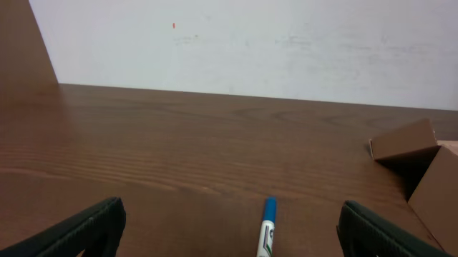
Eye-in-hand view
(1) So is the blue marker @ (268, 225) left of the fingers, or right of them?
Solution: That's right.
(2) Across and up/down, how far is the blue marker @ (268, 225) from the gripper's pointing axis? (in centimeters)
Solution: The gripper should go 4.4 cm right and 14.6 cm down.
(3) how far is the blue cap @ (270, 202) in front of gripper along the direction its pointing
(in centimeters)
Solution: That'd be 16.2 cm.
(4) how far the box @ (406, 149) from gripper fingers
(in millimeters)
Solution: approx 338 mm
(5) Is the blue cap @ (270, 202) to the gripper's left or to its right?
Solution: I'm going with right.
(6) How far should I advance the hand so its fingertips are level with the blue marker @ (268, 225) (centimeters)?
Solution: 12.1 cm forward.
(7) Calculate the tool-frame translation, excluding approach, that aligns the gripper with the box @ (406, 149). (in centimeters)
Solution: The sideways and vertical offset from the gripper's axis to the box @ (406, 149) is 24.7 cm right and 9.7 cm down.
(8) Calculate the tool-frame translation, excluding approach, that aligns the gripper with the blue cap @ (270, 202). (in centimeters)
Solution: Aligning the claw with the blue cap @ (270, 202) in the end effector's frame takes 5.3 cm right and 14.9 cm down.
